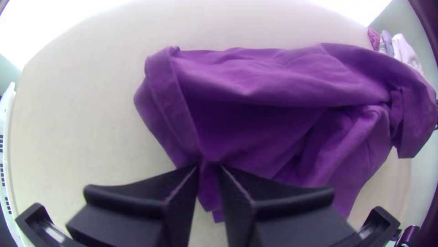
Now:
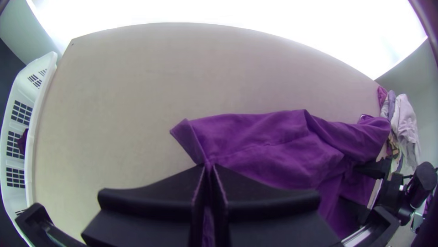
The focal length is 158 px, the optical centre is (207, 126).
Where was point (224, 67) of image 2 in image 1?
[123, 39]
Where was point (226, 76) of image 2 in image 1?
[123, 48]
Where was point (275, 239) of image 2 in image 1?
on the gripper
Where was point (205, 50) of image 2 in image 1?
[109, 30]
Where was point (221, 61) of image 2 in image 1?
[121, 35]
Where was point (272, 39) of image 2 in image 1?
out of view
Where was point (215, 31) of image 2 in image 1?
[124, 7]
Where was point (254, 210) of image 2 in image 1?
on the gripper
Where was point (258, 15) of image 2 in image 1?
out of view
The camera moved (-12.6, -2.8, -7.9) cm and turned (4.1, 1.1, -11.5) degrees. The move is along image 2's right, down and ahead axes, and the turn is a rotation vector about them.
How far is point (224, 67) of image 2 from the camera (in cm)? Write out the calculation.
Match in image 1: (123, 39)
Lens distortion: too large to triangulate
Estimated depth ~ 26.1 cm
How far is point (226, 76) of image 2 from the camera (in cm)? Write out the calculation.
Match in image 1: (123, 48)
Lens distortion: too large to triangulate
Estimated depth ~ 25.7 cm
